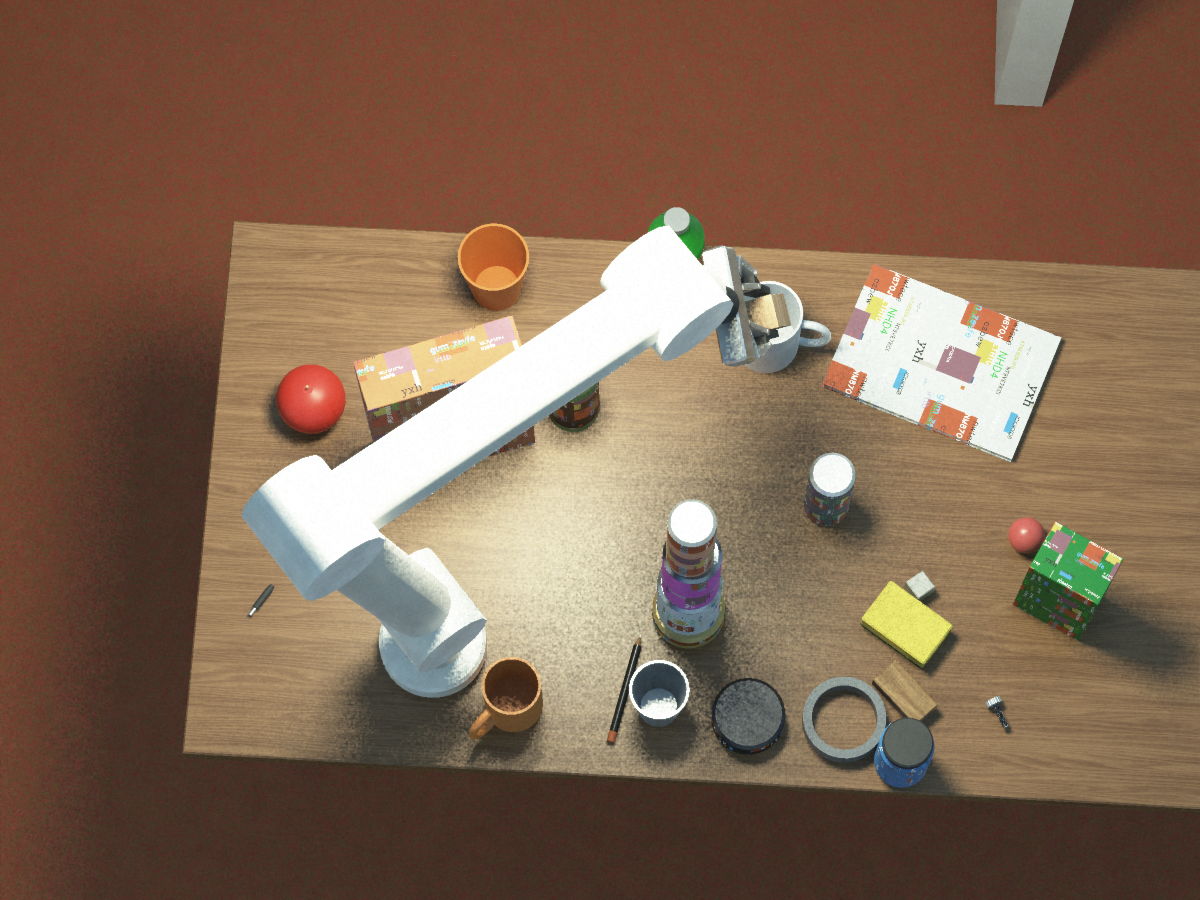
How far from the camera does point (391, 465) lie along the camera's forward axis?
10.661 ft

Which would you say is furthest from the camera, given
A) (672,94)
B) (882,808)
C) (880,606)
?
(672,94)

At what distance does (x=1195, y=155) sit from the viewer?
4942mm

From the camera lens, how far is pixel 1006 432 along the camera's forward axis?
4.001 metres

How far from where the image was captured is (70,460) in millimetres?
4821

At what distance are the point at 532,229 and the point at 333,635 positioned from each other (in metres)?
1.129

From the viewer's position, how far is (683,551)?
358.8 centimetres

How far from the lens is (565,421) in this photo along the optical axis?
156.79 inches

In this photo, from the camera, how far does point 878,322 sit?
4043 millimetres

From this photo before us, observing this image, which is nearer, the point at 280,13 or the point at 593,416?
the point at 593,416

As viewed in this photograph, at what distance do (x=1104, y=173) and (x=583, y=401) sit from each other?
132.0cm

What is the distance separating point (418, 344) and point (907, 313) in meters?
0.653

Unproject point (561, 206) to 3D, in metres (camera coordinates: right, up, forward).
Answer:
(-0.056, 0.357, 4.927)

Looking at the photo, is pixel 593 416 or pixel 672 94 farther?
pixel 672 94

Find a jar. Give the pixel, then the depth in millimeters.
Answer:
(904,752), 3789 millimeters

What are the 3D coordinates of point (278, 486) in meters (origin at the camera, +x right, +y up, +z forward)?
(-0.306, -0.035, 3.198)

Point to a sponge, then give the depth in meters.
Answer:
[906,624], 3.916 meters

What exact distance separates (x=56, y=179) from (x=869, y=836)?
1528mm

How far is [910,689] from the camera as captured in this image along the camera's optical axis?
12.798 feet
